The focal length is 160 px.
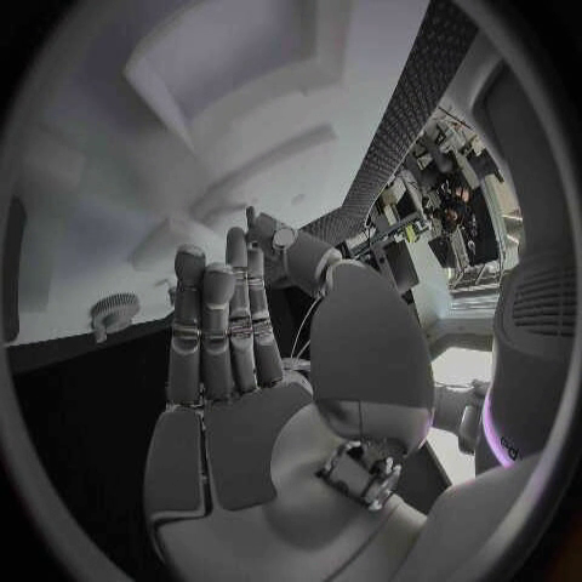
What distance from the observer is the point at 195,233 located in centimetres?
12.2

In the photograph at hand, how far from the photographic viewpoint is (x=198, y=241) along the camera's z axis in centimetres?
13.0

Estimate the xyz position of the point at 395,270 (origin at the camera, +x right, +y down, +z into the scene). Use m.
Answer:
(0.935, -0.139, 1.220)

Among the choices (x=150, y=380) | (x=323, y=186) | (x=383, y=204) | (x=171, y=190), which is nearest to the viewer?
(x=171, y=190)

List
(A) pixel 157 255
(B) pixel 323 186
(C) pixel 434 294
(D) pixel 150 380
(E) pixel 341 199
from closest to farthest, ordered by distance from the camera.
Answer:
(A) pixel 157 255 → (B) pixel 323 186 → (E) pixel 341 199 → (D) pixel 150 380 → (C) pixel 434 294

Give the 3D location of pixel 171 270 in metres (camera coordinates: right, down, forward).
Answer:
(-0.117, -0.016, 0.141)

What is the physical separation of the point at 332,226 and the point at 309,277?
312 millimetres

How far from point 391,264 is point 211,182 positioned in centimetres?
149.0

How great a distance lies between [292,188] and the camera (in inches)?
5.25

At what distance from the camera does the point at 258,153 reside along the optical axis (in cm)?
8.8

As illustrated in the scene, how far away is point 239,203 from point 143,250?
0.08 m

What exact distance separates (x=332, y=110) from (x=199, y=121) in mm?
77

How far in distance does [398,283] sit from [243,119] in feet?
4.92

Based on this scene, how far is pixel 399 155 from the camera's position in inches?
6.75

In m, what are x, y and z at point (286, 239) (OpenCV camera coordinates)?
(0.000, -0.024, 0.094)

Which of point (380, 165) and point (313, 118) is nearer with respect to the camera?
point (313, 118)

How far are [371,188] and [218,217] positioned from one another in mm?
264

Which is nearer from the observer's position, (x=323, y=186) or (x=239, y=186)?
(x=239, y=186)

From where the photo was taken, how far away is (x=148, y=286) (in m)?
0.15

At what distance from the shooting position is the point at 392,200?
114.9 centimetres

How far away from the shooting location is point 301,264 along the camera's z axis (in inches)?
3.47

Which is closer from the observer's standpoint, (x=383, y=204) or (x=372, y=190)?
(x=372, y=190)

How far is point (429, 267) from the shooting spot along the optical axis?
2929mm
